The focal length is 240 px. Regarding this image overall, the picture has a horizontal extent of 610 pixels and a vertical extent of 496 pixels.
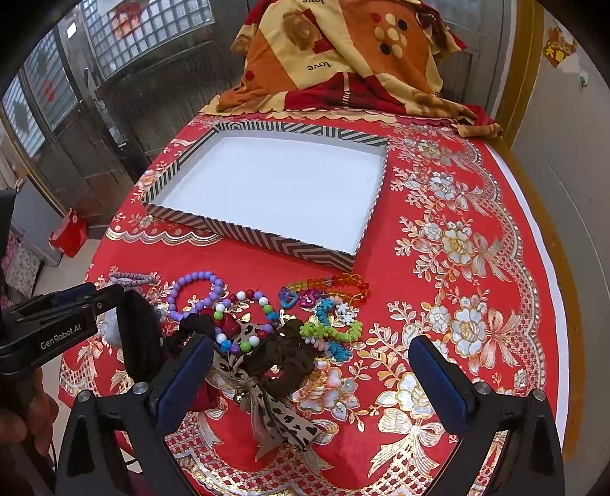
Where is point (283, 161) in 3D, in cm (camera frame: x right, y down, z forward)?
(-3.8, -17.0, 33.8)

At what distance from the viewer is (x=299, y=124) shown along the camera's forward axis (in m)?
0.34

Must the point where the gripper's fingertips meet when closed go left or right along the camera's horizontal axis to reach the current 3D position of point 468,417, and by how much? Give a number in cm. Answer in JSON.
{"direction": "right", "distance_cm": 5.2}

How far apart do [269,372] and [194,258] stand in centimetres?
16.6

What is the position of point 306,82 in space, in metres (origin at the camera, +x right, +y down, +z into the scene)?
(-0.003, -0.462, 0.440)

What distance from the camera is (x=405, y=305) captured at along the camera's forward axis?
22.0 cm

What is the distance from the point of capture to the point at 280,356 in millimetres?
193

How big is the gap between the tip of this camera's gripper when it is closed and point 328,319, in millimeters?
87

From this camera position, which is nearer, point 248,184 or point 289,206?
point 289,206

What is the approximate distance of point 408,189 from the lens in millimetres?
299

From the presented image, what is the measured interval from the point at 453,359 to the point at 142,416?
0.24m

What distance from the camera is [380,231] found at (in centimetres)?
26.5

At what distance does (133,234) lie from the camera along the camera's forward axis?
0.30 metres

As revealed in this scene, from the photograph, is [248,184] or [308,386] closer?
[308,386]

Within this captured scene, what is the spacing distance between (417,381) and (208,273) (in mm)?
242

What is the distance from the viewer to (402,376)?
0.616ft

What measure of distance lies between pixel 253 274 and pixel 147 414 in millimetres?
204

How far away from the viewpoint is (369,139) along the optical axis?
12.39 inches

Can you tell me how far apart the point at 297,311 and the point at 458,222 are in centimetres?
24.0

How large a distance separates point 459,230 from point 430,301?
11.8 centimetres

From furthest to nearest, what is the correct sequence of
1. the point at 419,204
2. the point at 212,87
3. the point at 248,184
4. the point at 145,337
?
1. the point at 212,87
2. the point at 248,184
3. the point at 419,204
4. the point at 145,337

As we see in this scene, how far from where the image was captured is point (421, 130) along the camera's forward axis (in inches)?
15.08

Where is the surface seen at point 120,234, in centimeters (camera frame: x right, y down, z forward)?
(-32.2, -6.3, 30.6)

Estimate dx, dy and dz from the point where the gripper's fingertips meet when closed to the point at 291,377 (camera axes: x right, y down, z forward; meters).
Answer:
(-0.015, 0.052, 0.053)

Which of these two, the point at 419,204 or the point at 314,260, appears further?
the point at 419,204

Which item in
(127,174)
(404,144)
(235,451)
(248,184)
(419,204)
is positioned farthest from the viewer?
(127,174)

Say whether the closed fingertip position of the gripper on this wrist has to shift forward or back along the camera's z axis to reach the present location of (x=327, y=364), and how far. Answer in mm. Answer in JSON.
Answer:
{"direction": "forward", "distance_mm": 72}
